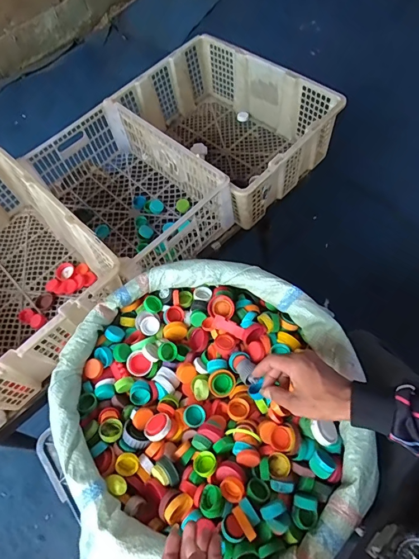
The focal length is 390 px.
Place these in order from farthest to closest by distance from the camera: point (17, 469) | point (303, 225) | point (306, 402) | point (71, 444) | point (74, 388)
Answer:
point (303, 225) → point (17, 469) → point (74, 388) → point (71, 444) → point (306, 402)

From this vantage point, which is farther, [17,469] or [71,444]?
[17,469]

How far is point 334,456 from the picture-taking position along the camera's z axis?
20.61 inches

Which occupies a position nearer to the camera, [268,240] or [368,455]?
[368,455]

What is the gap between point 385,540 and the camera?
35.0 cm

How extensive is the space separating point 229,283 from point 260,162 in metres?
0.518

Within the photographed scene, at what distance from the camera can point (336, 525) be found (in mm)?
466

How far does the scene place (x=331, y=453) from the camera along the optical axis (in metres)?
0.524

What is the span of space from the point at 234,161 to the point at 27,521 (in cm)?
116.4

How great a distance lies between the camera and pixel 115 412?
57.5 centimetres

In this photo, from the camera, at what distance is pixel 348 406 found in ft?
1.418

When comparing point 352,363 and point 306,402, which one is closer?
point 306,402

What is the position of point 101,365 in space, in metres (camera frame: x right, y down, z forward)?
(-0.173, 0.139, 0.620)

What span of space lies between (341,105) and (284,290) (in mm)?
533

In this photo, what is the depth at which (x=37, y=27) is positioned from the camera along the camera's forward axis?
2125 mm

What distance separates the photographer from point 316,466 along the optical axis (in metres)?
0.502

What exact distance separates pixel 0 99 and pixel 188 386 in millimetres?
2126

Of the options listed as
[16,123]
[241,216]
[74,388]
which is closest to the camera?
[74,388]

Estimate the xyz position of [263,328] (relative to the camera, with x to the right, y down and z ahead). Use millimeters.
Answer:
(85, 76, 604)

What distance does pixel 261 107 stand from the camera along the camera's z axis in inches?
43.29

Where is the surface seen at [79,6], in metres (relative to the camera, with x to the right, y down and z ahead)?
(-0.762, -1.598, 2.265)

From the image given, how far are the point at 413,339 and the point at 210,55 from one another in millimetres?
1116

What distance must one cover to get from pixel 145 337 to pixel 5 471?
0.892 m
